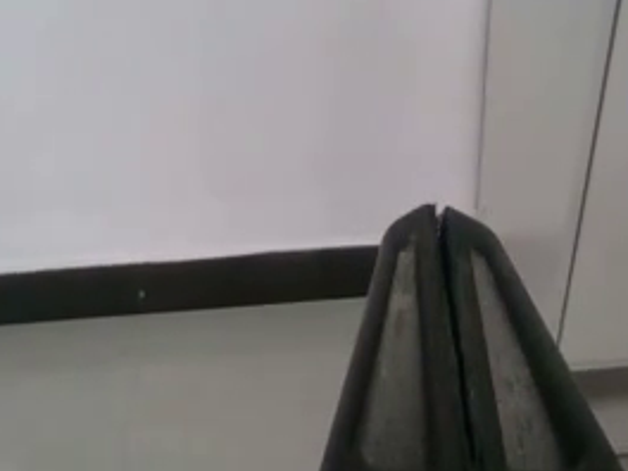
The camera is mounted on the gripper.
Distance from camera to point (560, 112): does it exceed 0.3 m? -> Yes
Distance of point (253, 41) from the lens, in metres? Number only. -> 0.759
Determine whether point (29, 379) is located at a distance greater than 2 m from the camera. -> No
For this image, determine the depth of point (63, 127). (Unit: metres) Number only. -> 0.794
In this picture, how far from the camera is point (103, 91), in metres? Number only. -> 0.778
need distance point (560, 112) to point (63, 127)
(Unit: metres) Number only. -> 0.496
